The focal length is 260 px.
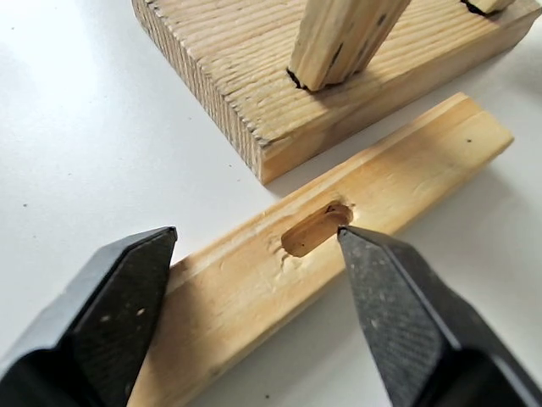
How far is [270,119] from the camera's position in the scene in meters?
0.106

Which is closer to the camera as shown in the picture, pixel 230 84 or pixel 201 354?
pixel 201 354

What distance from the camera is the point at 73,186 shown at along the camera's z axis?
0.112 metres

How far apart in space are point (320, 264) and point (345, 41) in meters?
0.083

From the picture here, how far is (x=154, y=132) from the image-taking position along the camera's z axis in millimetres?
127

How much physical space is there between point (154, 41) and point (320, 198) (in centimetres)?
13.7

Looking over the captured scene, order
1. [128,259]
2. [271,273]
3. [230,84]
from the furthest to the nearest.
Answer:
[230,84] > [271,273] > [128,259]

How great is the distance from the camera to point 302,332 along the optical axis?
9.8 centimetres

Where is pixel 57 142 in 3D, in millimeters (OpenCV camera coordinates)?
(-96, -35, 120)

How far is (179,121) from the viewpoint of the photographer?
13.1 cm

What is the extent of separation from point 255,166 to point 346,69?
58 mm

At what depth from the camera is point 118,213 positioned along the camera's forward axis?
4.29 inches

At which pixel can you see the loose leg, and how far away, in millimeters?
[406, 164], 111 millimeters

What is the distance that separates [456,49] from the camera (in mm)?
137

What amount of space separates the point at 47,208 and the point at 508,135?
8.16 inches

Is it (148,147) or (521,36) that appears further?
(521,36)

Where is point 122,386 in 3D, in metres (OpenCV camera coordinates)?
(-0.035, 0.042, 0.064)

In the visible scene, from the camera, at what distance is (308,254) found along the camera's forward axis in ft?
0.311
